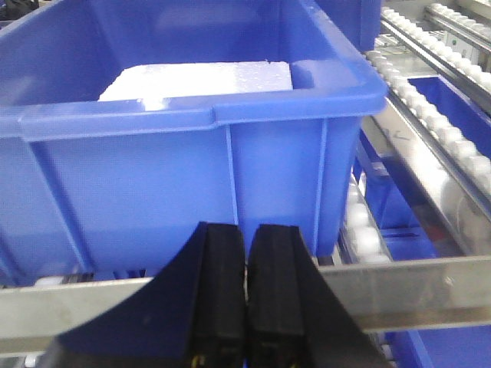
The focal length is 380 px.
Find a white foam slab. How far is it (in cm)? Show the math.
Position in the image: (199, 81)
Edge pixels: (113, 83), (289, 74)
Apparent span = sqrt((289 - 113)**2 + (83 - 74)**2) = 176 px
Actual span ~ 24.1 cm
Depth = focal length * actual span / apparent span = 380 * 24.1 / 176 = 52.0 cm
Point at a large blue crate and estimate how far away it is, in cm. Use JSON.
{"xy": [192, 145], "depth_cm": 26.4}
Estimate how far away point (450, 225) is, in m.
0.348
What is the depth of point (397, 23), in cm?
99.6
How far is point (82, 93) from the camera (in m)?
0.527
